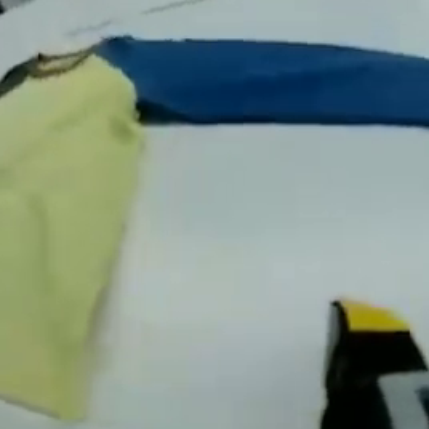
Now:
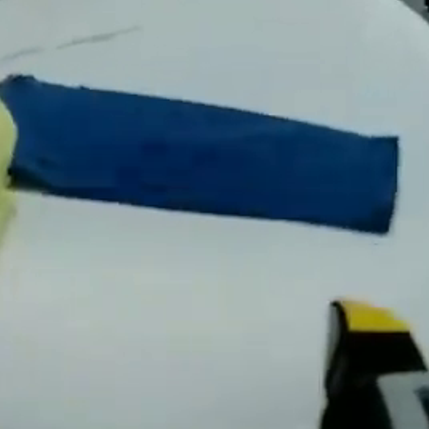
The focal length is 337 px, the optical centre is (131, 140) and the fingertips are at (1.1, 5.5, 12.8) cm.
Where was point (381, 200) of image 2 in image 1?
out of view
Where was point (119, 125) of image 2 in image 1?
[236, 65]
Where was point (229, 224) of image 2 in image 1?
[358, 133]
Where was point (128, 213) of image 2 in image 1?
[268, 132]
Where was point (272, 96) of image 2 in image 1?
[362, 35]
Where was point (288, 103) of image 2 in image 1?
[378, 39]
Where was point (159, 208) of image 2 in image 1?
[294, 124]
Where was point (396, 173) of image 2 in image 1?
out of view
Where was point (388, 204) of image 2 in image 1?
out of view
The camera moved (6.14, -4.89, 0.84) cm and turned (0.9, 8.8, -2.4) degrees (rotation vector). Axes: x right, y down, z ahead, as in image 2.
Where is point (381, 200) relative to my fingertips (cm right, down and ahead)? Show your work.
In image 1: out of view, so can't triangulate
Depth by eye ≈ 16.4 cm
Right of the camera ≈ 15.5 cm
Down from the camera ≈ 3.7 cm
Offset = (right, down, depth) − fingertips = (15.5, 3.7, 16.4) − (1.1, 5.5, 12.8) = (14.4, -1.8, 3.6) cm
Between the fingers? no
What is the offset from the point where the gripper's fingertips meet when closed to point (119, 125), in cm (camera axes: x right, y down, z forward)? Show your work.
In image 1: (236, 65)
Lens distortion: too large to triangulate
Depth by eye ≈ 30.6 cm
Right of the camera = (x − centre x) × depth / focal length = (119 − 131) × 30.6 / 337 = -1.1 cm
Down from the camera = (y − centre y) × depth / focal length = (125 − 140) × 30.6 / 337 = -1.4 cm
Offset = (right, down, depth) − fingertips = (-1.1, -1.4, 30.6) − (1.1, 5.5, 12.8) = (-2.2, -6.9, 17.8) cm
Between the fingers? no
